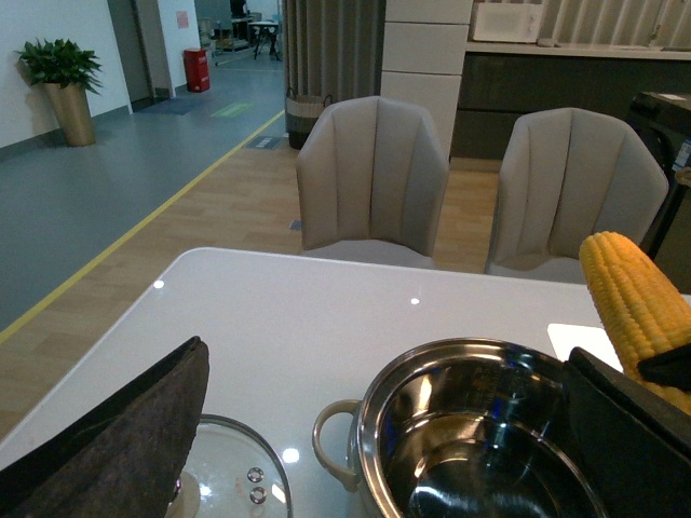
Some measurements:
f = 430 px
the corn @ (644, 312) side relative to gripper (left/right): Right
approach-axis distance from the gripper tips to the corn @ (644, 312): 12.3 cm
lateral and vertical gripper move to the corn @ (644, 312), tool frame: 16.4 cm to the right; 7.8 cm down
